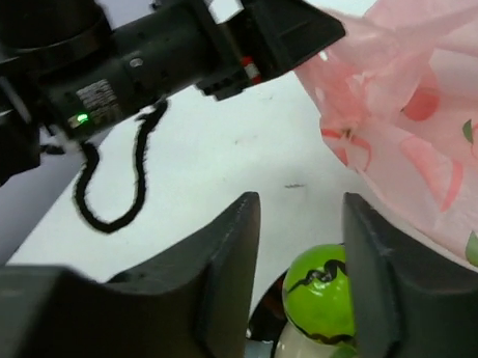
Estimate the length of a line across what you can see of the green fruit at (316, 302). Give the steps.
Actual size ≈ 7.2 cm
Endpoints: (310, 249), (322, 342)
Size in the image = √((322 - 310)² + (342 - 249)²) = 94 px
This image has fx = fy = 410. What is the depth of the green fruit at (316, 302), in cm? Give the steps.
Depth = focal length · actual size / size in the image = 410 · 7.2 / 94 = 31.4 cm
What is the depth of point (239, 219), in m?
0.10
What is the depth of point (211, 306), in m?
0.07
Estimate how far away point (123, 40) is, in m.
0.25
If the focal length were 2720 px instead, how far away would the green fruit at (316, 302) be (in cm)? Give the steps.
Depth = focal length · actual size / size in the image = 2720 · 7.2 / 94 = 208.3 cm
